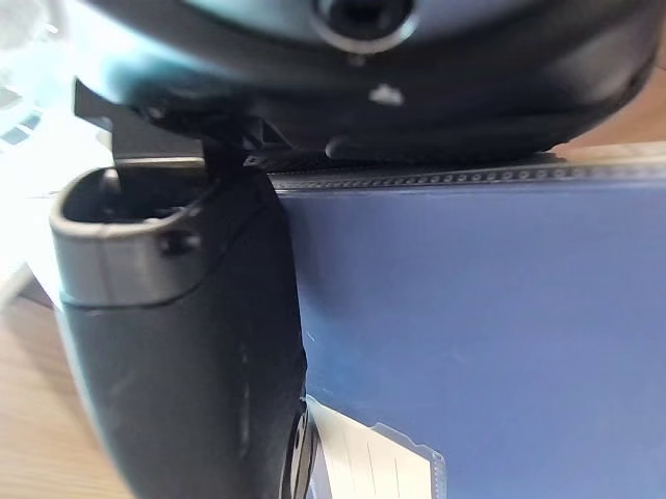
Query: Say the depth of point (538, 412).
Result: 2.9 inches
Query: Estimate the distance from the camera to point (368, 307).
Result: 3.2 inches
Query: Please compute the straight-line distance between point (535, 155) and point (267, 478).
Result: 3.6 inches
Query: Checking: how far is point (255, 209) from my camera right now?
Result: 2.6 inches
